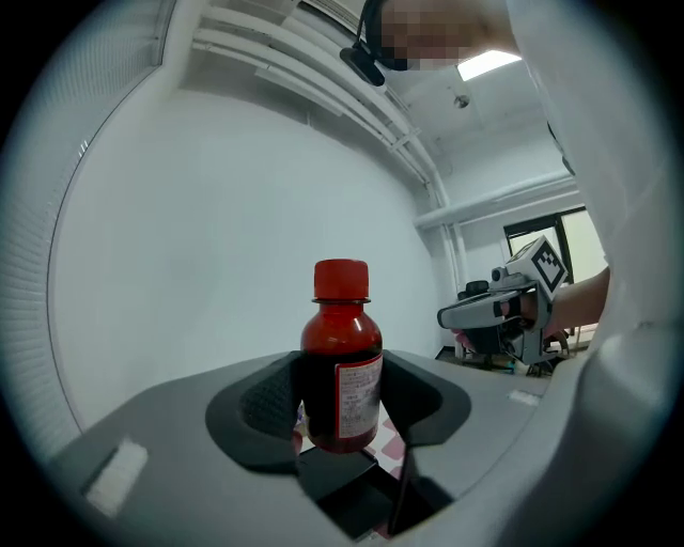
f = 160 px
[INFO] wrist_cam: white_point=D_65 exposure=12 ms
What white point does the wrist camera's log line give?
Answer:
D_65
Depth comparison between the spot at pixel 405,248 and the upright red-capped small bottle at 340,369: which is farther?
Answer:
The spot at pixel 405,248.
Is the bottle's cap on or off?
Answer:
The cap is on the bottle.
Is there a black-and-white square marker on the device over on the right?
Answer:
Yes, the device on the right has a black-and-white square marker on it.
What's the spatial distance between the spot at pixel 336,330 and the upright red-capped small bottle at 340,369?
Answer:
2.3cm.
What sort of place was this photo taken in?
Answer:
It was taken indoors, in a room with white walls and pipes running near the ceiling.
